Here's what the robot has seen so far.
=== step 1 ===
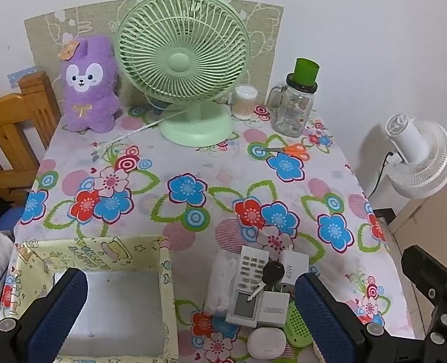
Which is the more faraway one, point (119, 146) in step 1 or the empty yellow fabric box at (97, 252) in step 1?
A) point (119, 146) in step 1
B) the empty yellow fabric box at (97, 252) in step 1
A
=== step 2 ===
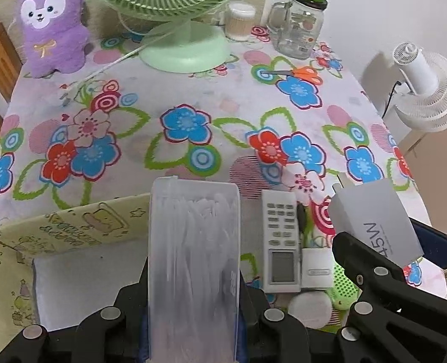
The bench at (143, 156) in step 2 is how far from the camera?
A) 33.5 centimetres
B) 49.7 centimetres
A
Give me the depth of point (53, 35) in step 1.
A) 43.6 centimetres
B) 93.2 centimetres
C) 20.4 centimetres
A
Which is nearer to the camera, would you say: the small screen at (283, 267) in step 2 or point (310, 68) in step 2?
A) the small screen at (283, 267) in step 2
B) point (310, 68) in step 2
A
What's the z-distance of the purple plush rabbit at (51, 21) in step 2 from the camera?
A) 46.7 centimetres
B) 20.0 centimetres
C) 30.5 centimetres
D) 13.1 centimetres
C
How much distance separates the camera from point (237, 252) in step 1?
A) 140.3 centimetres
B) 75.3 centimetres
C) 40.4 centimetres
C
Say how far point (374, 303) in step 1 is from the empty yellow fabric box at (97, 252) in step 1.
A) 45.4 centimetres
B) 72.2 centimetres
A
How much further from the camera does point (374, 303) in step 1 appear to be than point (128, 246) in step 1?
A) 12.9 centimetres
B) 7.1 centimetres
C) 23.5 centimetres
B
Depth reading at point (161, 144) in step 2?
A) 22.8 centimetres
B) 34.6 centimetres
B
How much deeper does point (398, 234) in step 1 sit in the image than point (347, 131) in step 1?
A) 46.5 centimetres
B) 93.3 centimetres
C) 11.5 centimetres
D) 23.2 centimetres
A
